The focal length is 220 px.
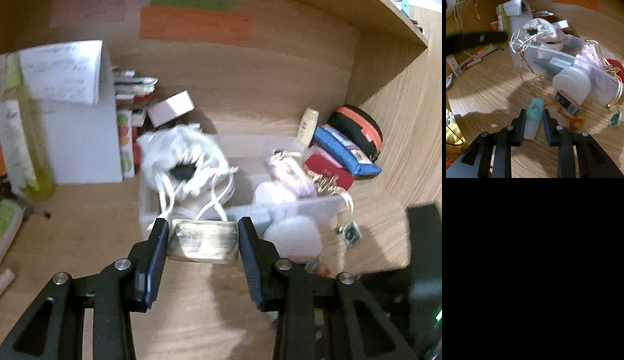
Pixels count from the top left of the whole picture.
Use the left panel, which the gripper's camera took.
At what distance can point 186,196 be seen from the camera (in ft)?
0.648

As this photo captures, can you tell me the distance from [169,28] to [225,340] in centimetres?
44.5

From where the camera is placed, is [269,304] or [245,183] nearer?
[269,304]

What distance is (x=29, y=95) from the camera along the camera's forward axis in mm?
174

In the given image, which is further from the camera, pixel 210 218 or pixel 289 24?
pixel 289 24

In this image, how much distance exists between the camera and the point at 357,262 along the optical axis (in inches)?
9.52

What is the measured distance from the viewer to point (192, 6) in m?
0.283

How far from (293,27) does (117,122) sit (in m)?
0.394

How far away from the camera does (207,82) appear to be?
0.384 m

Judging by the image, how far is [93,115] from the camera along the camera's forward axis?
0.782 ft

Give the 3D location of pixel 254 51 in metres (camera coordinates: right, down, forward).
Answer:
(0.072, -0.252, 0.368)

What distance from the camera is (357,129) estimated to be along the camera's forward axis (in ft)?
1.319

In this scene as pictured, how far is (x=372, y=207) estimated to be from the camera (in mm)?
347

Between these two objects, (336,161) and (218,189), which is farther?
(336,161)

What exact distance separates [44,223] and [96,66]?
21.2 cm

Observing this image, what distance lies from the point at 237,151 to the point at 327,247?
203 mm

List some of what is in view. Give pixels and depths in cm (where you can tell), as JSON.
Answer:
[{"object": "wooden worktop", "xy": [92, 233], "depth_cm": 22.3}, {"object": "clear plastic bin", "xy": [323, 204]}, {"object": "white drawstring pouch", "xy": [185, 157], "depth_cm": 19.1}]

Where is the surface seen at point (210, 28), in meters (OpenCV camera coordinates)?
(-0.014, -0.274, 0.318)
